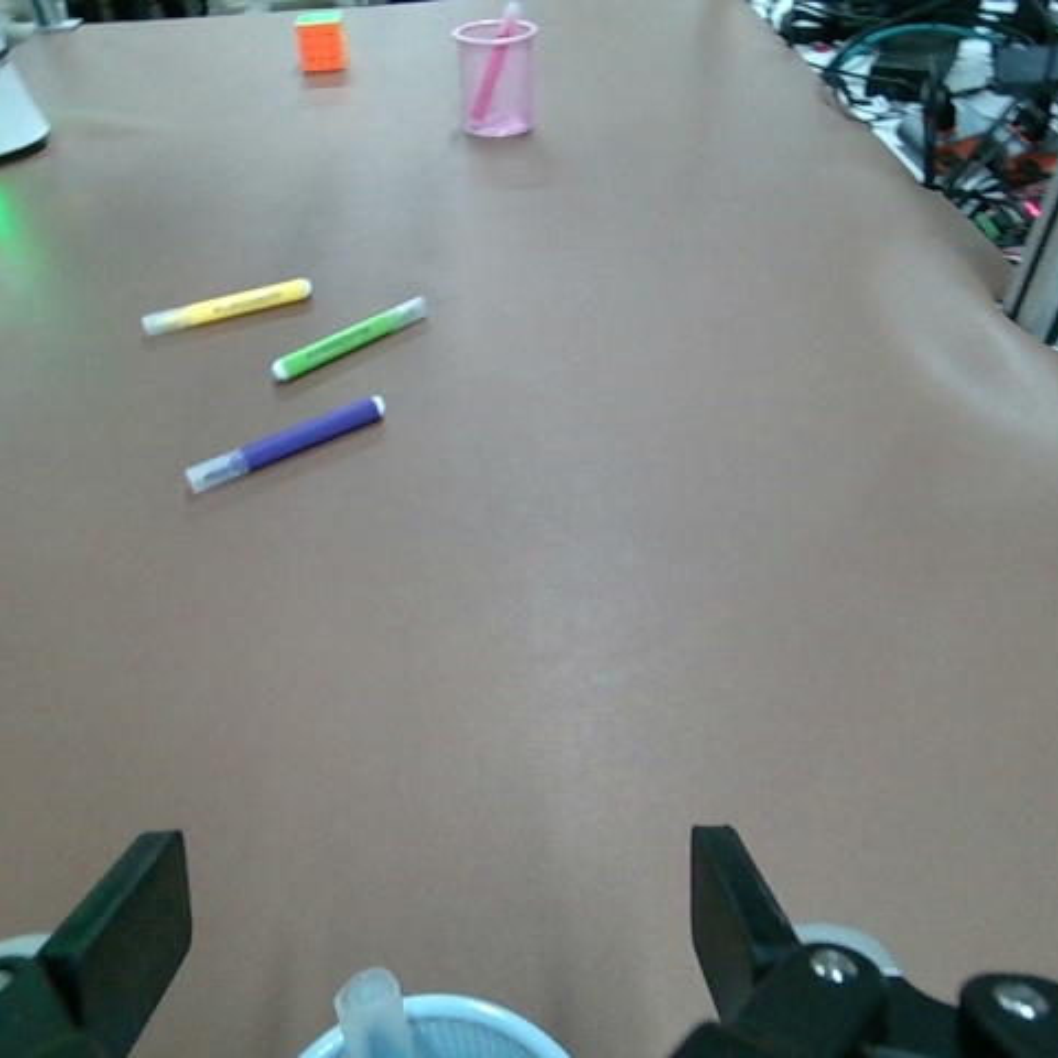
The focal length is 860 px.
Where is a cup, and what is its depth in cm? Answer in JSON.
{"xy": [499, 65], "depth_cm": 89.9}
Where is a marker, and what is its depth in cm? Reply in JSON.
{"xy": [294, 364], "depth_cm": 59.5}
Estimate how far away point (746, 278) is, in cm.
68.3
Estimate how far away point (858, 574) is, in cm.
44.1
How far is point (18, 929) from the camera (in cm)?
32.4
